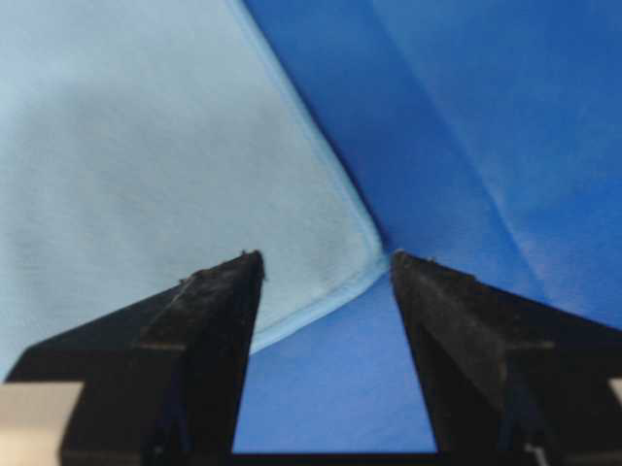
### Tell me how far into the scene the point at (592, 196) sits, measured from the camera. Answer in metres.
about 0.233 metres

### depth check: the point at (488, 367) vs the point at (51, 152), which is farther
the point at (51, 152)

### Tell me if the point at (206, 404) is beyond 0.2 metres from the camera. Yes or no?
no

